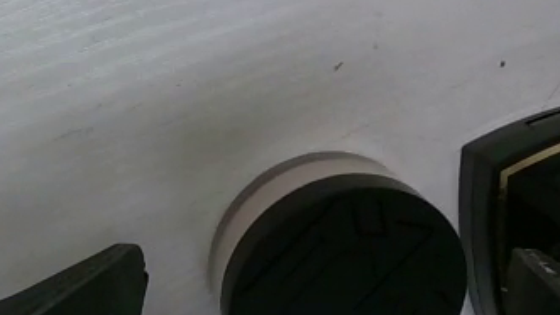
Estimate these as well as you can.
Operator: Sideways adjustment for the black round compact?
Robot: right: 3 millimeters
